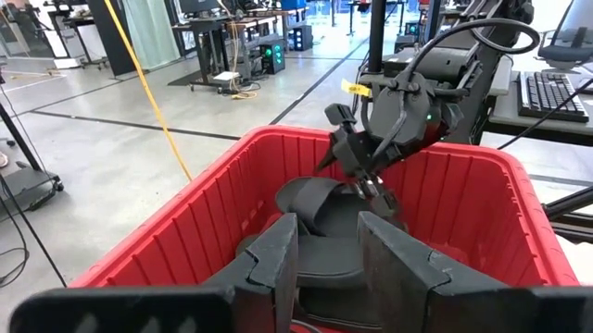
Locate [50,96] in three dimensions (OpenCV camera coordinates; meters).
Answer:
(-3.521, -1.038, 4.204)

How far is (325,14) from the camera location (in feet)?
20.069

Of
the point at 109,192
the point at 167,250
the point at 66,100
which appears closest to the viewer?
the point at 167,250

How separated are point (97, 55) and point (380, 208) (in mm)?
6449

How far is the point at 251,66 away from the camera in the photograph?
4.513 metres

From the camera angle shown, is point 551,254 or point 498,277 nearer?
point 551,254

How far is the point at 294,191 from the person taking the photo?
53.7 centimetres

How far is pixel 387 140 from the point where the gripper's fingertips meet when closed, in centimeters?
25.0

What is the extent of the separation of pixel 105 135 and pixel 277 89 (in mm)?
2101

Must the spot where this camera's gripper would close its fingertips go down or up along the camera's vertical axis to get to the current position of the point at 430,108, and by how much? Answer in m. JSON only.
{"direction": "up", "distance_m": 0.084}

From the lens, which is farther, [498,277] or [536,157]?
[536,157]

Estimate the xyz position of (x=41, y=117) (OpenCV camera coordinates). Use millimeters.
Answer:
(-3090, -623, 3557)

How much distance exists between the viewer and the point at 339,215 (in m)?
0.497

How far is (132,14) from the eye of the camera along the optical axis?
4.736 metres

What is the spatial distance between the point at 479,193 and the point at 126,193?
233.3 centimetres

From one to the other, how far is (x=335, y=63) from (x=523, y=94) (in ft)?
14.347

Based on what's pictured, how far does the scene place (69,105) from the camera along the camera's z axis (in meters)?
3.872

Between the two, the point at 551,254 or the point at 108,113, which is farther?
the point at 108,113

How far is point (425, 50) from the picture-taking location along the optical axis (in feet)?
1.175

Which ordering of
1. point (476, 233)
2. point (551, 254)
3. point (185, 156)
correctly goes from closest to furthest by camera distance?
point (551, 254), point (476, 233), point (185, 156)

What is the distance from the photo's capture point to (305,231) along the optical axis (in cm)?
47.0

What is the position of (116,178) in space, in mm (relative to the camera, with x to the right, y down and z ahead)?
(-1460, 74, 2380)

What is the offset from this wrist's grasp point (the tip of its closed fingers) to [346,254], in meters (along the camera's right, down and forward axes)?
(0.056, 0.098, 0.303)

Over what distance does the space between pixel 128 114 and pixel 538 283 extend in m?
4.028

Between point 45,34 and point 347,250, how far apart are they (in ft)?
22.798

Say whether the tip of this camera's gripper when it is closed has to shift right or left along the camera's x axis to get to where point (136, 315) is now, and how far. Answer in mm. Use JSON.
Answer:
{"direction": "left", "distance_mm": 30}

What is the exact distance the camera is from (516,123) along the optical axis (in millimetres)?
847
